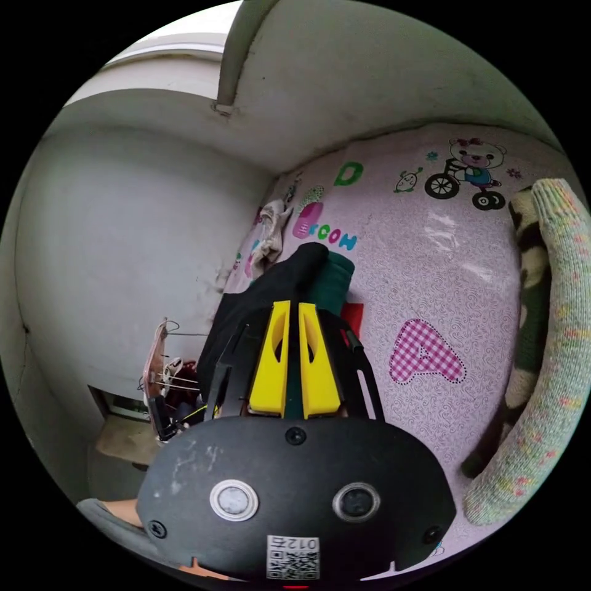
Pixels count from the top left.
Distance between pixel column 311, row 156 and pixel column 278, row 189 please
Answer in cm.
32.4
Distance between pixel column 442, row 262 and pixel column 238, row 183 please
Answer in cm.
132.6
Distance between pixel column 334, row 406 and pixel column 418, row 400 please
Answer in cm.
21.8
What's the range from the camera to pixel column 334, row 406 in cm?
5.8
